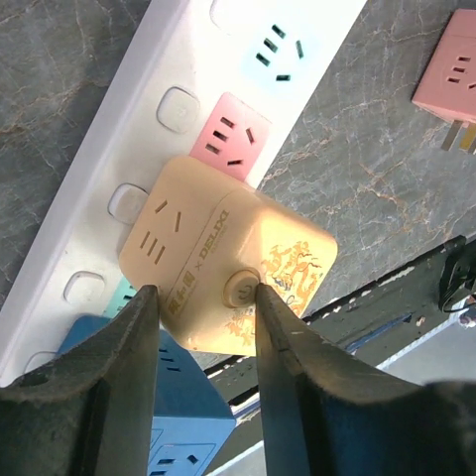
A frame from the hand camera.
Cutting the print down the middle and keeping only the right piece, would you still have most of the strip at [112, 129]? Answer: no
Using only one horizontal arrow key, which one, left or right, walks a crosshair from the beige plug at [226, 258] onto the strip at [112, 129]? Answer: left
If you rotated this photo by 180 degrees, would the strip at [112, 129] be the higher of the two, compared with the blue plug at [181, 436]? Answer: no
